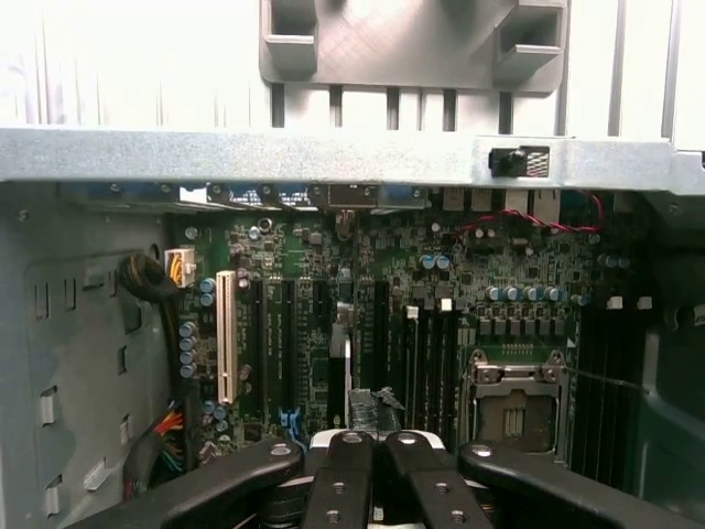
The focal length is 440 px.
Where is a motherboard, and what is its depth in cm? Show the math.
Location: (448, 308)
Endpoints: (180, 328), (579, 323)
Apparent size = √((579 - 180)² + (328 - 323)²) = 399 px
Real size ≈ 27.0 cm
Depth = focal length · real size / apparent size = 440 · 27.0 / 399 = 29.8 cm
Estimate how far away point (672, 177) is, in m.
0.141
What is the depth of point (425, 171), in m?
0.137
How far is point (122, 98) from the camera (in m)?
0.290
